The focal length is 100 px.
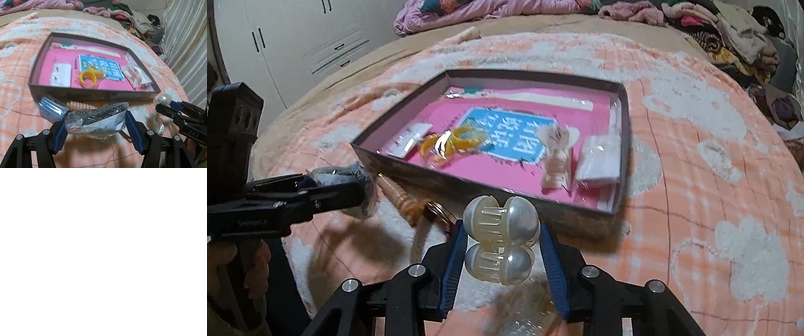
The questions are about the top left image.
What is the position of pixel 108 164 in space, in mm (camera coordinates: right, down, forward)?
(11, 129, 119)

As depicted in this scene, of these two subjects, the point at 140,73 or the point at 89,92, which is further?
the point at 140,73

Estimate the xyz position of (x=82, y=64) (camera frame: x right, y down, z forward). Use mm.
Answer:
(-53, -48, 241)

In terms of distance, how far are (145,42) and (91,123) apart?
6.284ft

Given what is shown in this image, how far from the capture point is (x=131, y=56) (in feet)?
1.19

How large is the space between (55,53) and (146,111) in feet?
0.95

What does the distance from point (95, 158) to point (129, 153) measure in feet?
0.22

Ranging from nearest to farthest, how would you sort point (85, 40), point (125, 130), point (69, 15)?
point (125, 130), point (85, 40), point (69, 15)

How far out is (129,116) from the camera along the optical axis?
0.328 ft

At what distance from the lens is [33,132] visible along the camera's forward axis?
105 mm

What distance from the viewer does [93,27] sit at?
22.92 inches

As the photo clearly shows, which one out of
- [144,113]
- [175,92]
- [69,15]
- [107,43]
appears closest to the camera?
[144,113]

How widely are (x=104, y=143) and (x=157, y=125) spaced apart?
140 millimetres

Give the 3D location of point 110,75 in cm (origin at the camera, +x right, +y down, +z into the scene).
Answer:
(1.8, -2.2, 25.7)

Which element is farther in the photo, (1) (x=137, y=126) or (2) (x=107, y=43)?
(2) (x=107, y=43)

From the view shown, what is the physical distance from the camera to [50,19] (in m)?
0.47

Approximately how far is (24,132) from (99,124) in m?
0.12

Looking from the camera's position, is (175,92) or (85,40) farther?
(175,92)

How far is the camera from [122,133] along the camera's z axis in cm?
16.7

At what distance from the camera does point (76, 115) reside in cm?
8.7

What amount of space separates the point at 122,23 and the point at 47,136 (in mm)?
1770

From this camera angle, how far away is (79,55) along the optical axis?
10.47 inches

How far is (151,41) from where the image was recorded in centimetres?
166.6
